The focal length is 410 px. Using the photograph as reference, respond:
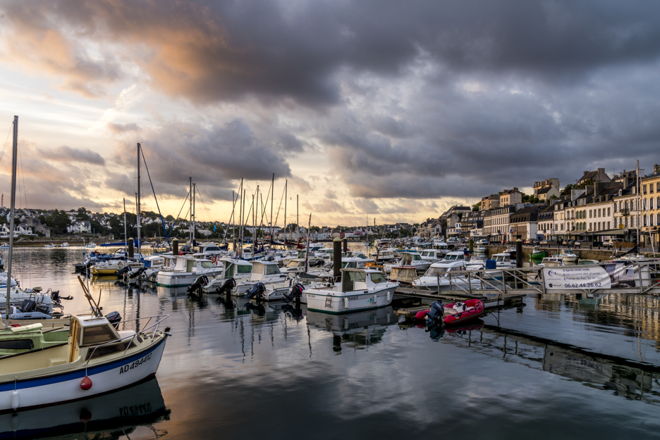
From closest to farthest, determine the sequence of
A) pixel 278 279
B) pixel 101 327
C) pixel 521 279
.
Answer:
pixel 101 327, pixel 521 279, pixel 278 279

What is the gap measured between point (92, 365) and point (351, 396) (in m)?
7.61

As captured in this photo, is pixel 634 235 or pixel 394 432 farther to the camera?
pixel 634 235

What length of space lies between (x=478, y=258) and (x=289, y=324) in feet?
163

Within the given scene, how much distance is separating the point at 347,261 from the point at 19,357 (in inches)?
1205

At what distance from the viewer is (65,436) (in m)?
10.2

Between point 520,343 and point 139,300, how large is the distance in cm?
2673

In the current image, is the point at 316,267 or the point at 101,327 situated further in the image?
the point at 316,267

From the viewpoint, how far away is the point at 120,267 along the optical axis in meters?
49.0

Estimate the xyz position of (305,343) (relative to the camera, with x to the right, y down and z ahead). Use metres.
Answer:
(-1.12, 5.68, 18.87)

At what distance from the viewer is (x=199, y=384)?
1351 centimetres

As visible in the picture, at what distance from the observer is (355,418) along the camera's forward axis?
1100 centimetres

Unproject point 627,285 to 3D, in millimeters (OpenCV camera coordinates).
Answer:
(14199, 3153, 19958)

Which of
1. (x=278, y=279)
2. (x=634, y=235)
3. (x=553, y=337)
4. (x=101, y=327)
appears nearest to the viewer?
(x=101, y=327)

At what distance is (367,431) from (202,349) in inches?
391

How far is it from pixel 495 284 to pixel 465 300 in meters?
13.6

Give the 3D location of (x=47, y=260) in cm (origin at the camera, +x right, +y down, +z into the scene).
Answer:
(-5205, 762, 7524)

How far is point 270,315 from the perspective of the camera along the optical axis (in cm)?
2559

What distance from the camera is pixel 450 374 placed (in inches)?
566

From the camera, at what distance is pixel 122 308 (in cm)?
2798

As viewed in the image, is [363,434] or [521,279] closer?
[363,434]

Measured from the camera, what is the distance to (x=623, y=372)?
14.5 m

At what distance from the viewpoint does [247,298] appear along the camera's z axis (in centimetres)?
3148
